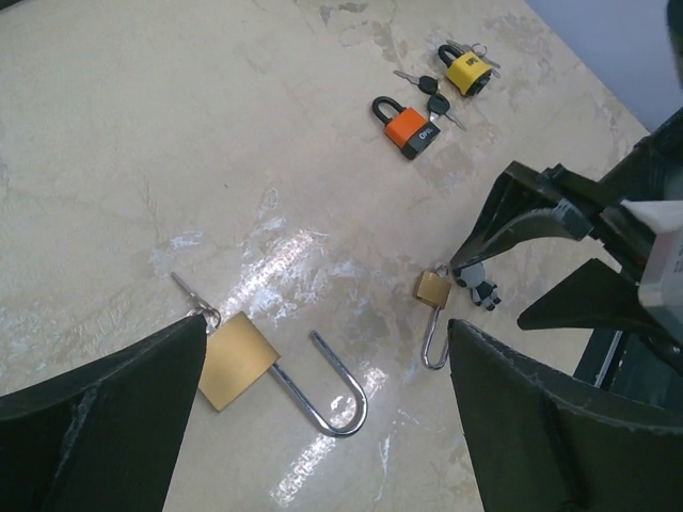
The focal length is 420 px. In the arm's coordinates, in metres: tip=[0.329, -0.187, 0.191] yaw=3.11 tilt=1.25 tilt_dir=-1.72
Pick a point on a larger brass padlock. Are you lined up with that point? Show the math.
Larger brass padlock: pixel (237, 361)
Going straight down, the gripper lands at: (260, 377)
Offset right in the picture ≈ -0.017 m
Offset up in the picture ≈ 0.010 m
Picture right, in the arm's axes = (cos(yaw), sin(yaw)) = (cos(3.11), sin(3.11)) = (-1.000, 0.032)
Picture up, in the arm's axes = (-sin(yaw), cos(yaw)) = (-0.032, -1.000)
Move = offset right × picture right + offset up × picture up = -0.017 × (-1.000, 0.032) + 0.010 × (-0.032, -1.000) = (0.017, -0.011) m
New position = tip + move = (0.329, -0.187) + (0.017, -0.011) = (0.346, -0.198) m
Distance to move = √(0.017² + (-0.011)²) = 0.02025 m
Lined up (within 0.02 m)? 0.02025 ≥ 0.02, so no
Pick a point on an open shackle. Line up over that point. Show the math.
Open shackle: pixel (362, 402)
Going straight down, the gripper lands at: (260, 377)
Offset right in the picture ≈ 0.081 m
Offset up in the picture ≈ -0.014 m
Picture right, in the arm's axes = (cos(yaw), sin(yaw)) = (cos(3.11), sin(3.11)) = (-1.000, 0.032)
Picture up, in the arm's axes = (-sin(yaw), cos(yaw)) = (-0.032, -1.000)
Move = offset right × picture right + offset up × picture up = 0.081 × (-1.000, 0.032) + (-0.014) × (-0.032, -1.000) = (-0.081, 0.017) m
New position = tip + move = (0.329, -0.187) + (-0.081, 0.017) = (0.248, -0.170) m
Distance to move = √((-0.081)² + 0.017²) = 0.083 m
Lined up to begin with (within 0.02 m)? 0.083 ≥ 0.02, so no
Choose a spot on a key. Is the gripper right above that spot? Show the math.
Key: pixel (190, 293)
Going straight down, the gripper lands at: (260, 377)
Offset right in the picture ≈ -0.054 m
Offset up in the picture ≈ 0.059 m
Picture right, in the arm's axes = (cos(yaw), sin(yaw)) = (cos(3.11), sin(3.11)) = (-1.000, 0.032)
Picture up, in the arm's axes = (-sin(yaw), cos(yaw)) = (-0.032, -1.000)
Move = offset right × picture right + offset up × picture up = -0.054 × (-1.000, 0.032) + 0.059 × (-0.032, -1.000) = (0.052, -0.061) m
New position = tip + move = (0.329, -0.187) + (0.052, -0.061) = (0.381, -0.248) m
Distance to move = √(0.052² + (-0.061)²) = 0.080 m
Lined up (within 0.02 m)? 0.080 ≥ 0.02, so no
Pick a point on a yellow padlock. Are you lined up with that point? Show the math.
Yellow padlock: pixel (467, 73)
Going straight down, the gripper lands at: (260, 377)
Offset right in the picture ≈ 0.204 m
Offset up in the picture ≈ 0.336 m
Picture right, in the arm's axes = (cos(yaw), sin(yaw)) = (cos(3.11), sin(3.11)) = (-1.000, 0.032)
Picture up, in the arm's axes = (-sin(yaw), cos(yaw)) = (-0.032, -1.000)
Move = offset right × picture right + offset up × picture up = 0.204 × (-1.000, 0.032) + 0.336 × (-0.032, -1.000) = (-0.215, -0.329) m
New position = tip + move = (0.329, -0.187) + (-0.215, -0.329) = (0.114, -0.516) m
Distance to move = √((-0.215)² + (-0.329)²) = 0.393 m
Lined up (within 0.02 m)? 0.393 ≥ 0.02, so no
